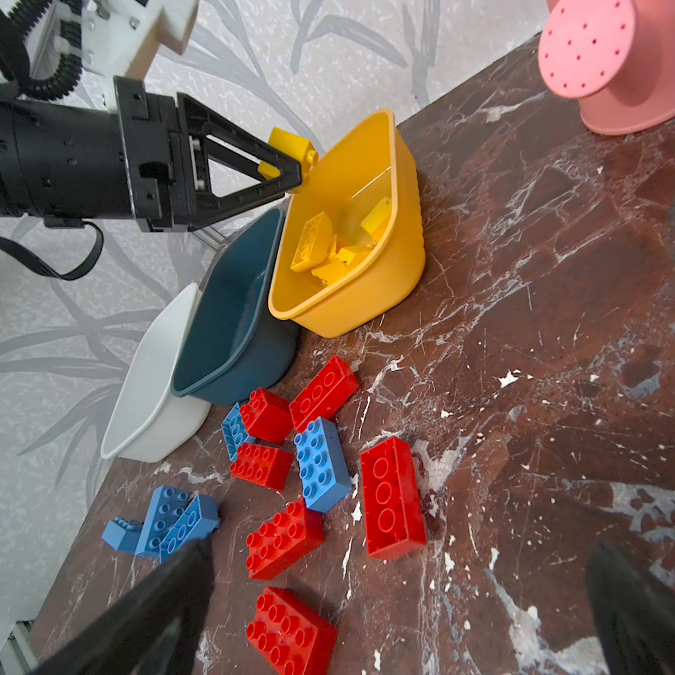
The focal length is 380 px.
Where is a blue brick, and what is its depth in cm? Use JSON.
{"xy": [323, 469], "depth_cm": 29.4}
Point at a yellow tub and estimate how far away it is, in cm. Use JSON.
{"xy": [364, 172], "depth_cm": 49.2}
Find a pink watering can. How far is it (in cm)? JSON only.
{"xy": [616, 71], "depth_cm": 17.4}
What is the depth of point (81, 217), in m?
0.222
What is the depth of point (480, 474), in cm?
23.4
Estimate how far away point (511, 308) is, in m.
0.277
